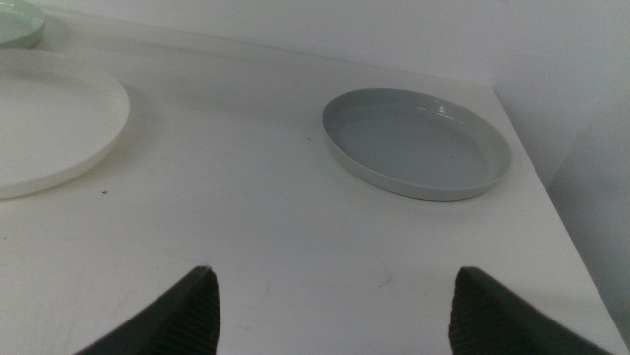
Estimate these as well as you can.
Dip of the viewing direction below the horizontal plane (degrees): 35°
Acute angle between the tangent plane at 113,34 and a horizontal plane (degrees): 0°
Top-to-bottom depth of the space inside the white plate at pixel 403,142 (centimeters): 1.5 cm
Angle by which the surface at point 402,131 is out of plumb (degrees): 90°
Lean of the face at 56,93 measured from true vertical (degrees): 90°
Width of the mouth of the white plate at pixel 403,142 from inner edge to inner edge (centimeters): 17.7 cm
